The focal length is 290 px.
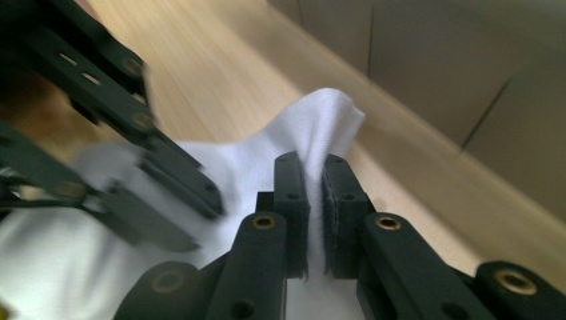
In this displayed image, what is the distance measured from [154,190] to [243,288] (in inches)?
4.06

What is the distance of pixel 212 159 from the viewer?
14.4 centimetres

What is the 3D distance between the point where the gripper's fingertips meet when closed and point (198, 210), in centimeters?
4.6

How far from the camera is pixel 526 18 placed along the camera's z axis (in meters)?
0.07

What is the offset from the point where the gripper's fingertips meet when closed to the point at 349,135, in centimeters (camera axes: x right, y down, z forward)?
(2.1, -1.8, 1.9)

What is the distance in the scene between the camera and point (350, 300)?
89 mm

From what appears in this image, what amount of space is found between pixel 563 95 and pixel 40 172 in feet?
0.50

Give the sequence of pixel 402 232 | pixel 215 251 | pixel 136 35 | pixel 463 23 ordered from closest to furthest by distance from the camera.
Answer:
pixel 402 232 → pixel 463 23 → pixel 215 251 → pixel 136 35

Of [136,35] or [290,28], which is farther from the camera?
[136,35]

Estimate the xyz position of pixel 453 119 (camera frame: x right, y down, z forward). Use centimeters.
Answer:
(7.1, -1.7, 12.1)

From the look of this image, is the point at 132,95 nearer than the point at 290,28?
Yes

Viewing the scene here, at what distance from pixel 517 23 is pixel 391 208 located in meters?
0.08

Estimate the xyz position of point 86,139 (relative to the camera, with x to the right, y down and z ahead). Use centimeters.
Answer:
(-12.1, -1.3, 17.8)

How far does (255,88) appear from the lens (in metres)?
0.17

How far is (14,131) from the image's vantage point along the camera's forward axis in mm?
89

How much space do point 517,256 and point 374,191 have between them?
0.184 feet

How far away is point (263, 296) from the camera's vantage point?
0.160 feet

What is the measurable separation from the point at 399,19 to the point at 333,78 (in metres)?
0.06

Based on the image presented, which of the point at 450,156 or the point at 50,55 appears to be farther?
the point at 450,156

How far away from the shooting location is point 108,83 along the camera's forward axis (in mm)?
107

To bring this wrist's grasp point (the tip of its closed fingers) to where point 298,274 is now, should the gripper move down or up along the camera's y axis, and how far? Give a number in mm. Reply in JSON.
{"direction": "down", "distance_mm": 23}

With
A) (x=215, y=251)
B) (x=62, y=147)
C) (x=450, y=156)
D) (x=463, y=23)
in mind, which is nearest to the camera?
(x=463, y=23)

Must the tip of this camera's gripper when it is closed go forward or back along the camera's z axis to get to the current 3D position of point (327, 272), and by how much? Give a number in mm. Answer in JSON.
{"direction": "back", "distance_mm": 27}

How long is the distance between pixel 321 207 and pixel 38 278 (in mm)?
115

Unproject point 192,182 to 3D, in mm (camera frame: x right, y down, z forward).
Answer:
(-36, 9, 116)

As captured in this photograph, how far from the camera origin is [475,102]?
0.10m

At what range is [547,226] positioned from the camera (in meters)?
0.11
